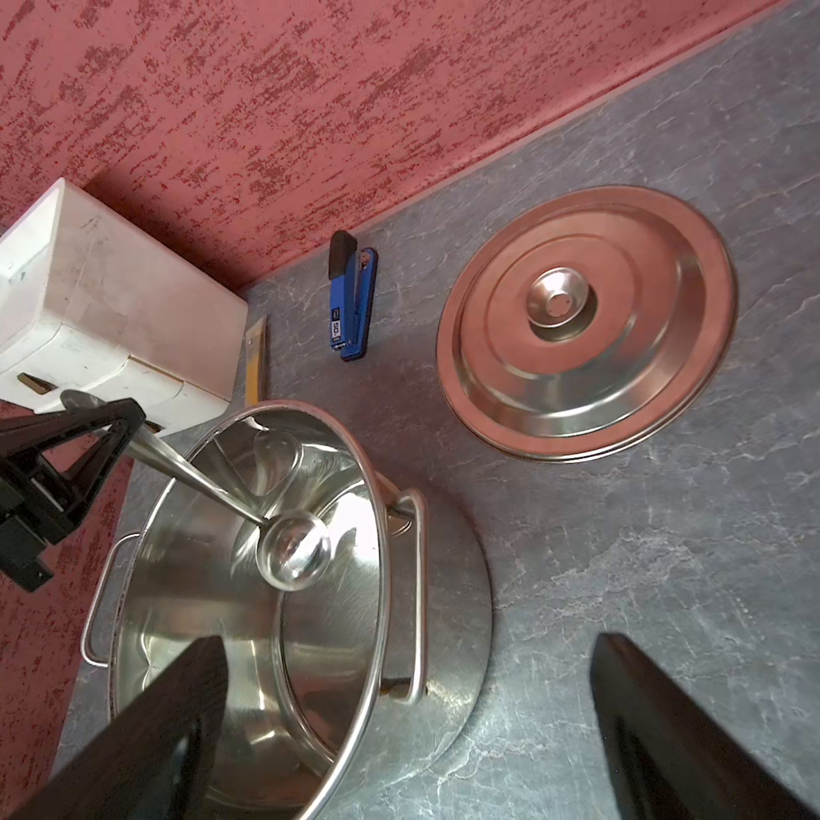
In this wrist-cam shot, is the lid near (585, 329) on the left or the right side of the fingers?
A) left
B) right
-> B
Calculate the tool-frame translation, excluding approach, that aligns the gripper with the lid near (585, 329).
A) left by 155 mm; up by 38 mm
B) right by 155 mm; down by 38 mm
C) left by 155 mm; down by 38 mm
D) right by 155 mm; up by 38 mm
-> B
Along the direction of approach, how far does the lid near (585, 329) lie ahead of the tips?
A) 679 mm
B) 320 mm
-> B
